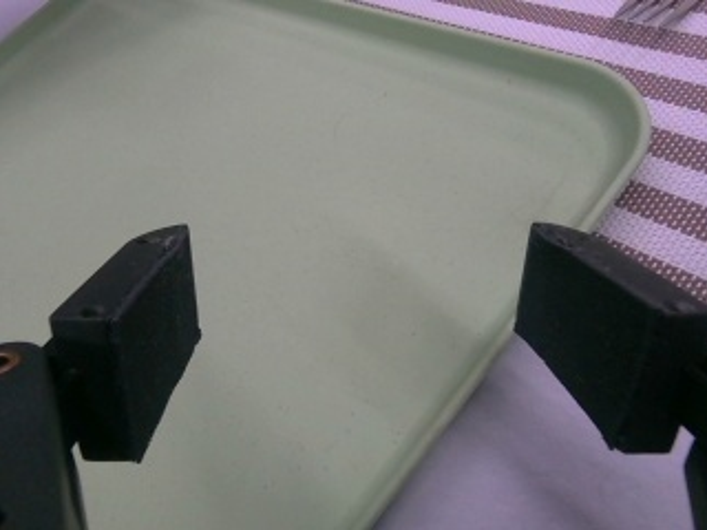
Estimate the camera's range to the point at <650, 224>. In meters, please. 0.147m.
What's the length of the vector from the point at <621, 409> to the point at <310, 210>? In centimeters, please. 12.4cm.
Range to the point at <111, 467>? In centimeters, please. 14.8cm.
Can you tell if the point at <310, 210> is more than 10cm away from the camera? Yep.
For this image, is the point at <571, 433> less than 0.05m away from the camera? Nope.
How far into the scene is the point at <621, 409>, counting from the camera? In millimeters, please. 78mm.
